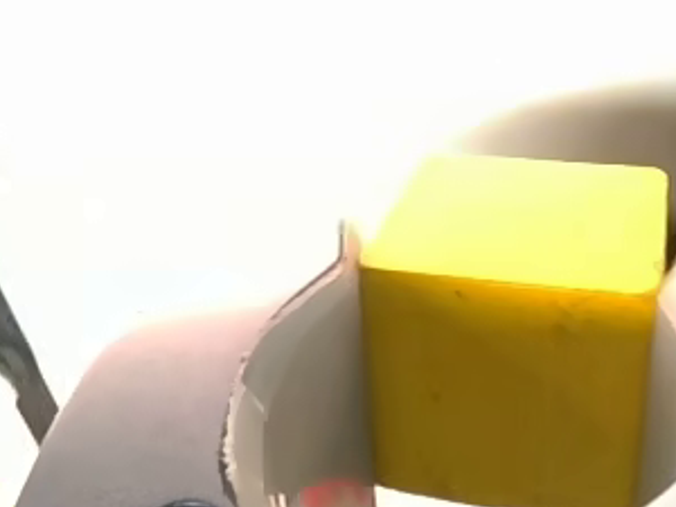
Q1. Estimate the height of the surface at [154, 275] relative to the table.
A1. Around 0 mm.

